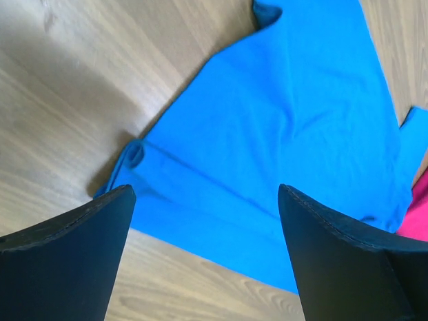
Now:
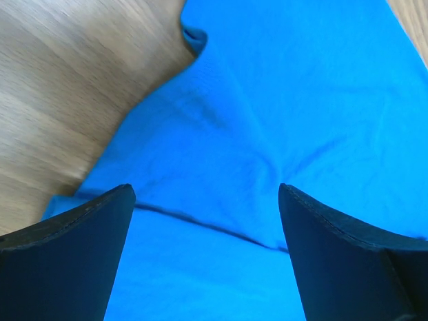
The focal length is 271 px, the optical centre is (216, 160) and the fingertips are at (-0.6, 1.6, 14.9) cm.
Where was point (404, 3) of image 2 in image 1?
[373, 20]
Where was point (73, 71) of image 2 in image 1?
[182, 22]
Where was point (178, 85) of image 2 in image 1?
[247, 45]
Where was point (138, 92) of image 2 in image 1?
[217, 46]
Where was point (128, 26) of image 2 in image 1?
out of view
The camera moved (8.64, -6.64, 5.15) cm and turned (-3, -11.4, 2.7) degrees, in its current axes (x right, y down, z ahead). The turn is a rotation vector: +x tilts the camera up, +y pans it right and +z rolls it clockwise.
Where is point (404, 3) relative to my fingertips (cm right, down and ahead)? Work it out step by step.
Match in image 1: (373, 20)
Lens distortion: small
Corrected for the turn = (373, 20) rotated by (3, 11.4, -2.7) degrees = (454, -32)
Disparity in x = 454 - 404 = 50 px
Pixels from centre = 454 - 216 = 238 px
Depth = (focal length * move right - pixels from centre * move ahead) / disparity = (271 * 8.64 - 238 * 5.15) / 50 = (2341.44 - 1225.7) / 50 = 1115.74 / 50 = 22.3 cm
Right of the camera: about 15.8 cm
Down from the camera: about -13.2 cm
From the fingertips = (right, down, depth) - fingertips = (15.8, -13.2, 22.3) - (-0.6, 1.6, 14.9) = (16.4, -14.8, 7.4) cm
Between the fingers? no
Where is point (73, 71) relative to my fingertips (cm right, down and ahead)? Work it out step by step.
Match in image 1: (182, 22)
Lens distortion: small
Corrected for the turn = (182, 22) rotated by (3, 11.4, -2.7) degrees = (229, 5)
Disparity in x = 229 - 73 = 156 px
Pixels from centre = 229 - 216 = 13 px
Depth = (focal length * move right - pixels from centre * move ahead) / disparity = (271 * 8.64 - 13 * 5.15) / 156 = (2341.44 - 66.95) / 156 = 2274.49 / 156 = 14.6 cm
Right of the camera = (x - centre x) * depth / focal length = (73 - 216) * 14.6 / 271 = -7.7 cm
Down from the camera = (y - centre y) * depth / focal length = (71 - 160) * 14.6 / 271 = -4.8 cm
From the fingertips = (right, down, depth) - fingertips = (-7.7, -4.8, 14.6) - (-0.6, 1.6, 14.9) = (-7.1, -6.4, -0.3) cm
Between the fingers? no
